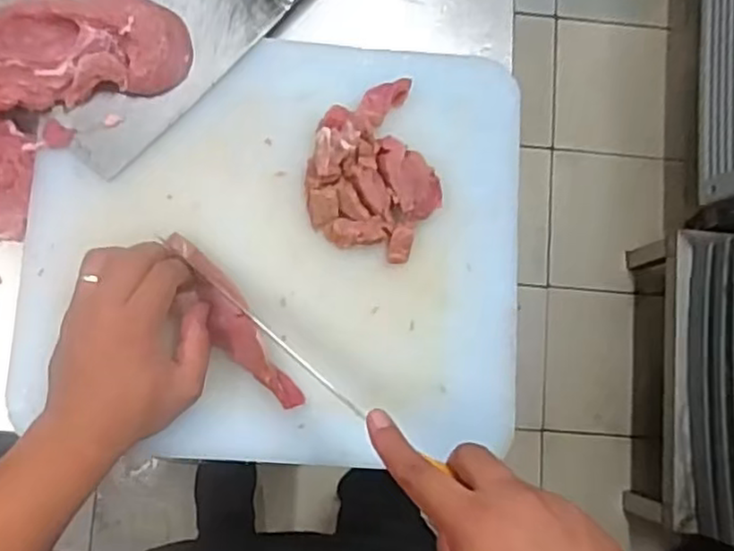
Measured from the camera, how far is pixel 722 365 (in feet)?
4.162

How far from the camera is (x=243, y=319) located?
0.513 meters

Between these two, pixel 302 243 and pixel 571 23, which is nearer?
pixel 302 243

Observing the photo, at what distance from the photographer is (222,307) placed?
20.07 inches

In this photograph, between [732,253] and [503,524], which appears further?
[732,253]

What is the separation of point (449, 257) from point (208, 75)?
0.247 metres

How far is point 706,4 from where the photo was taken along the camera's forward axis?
1.472 meters

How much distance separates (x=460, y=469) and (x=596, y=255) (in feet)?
4.026

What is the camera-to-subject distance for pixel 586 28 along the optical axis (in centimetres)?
158.8

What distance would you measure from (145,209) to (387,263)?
0.650 ft

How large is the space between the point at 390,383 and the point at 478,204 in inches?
6.42

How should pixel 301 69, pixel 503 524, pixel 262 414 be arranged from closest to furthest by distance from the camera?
pixel 503 524
pixel 262 414
pixel 301 69

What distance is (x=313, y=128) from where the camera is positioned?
0.570m

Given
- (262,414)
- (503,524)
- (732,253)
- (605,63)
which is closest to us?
(503,524)

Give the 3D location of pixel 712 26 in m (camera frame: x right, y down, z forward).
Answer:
(0.648, -0.472, 1.441)

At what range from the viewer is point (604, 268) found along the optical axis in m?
1.553

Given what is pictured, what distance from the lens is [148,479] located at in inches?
51.63

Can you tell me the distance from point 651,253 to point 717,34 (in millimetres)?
430

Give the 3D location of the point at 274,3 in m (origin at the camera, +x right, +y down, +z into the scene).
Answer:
(-0.079, -0.224, 0.575)

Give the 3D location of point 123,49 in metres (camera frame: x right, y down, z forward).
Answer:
(-0.188, -0.174, 0.519)

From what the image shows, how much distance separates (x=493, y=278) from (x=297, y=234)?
16.2 centimetres

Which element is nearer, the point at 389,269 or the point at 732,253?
the point at 389,269

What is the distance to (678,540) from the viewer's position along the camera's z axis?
4.682ft
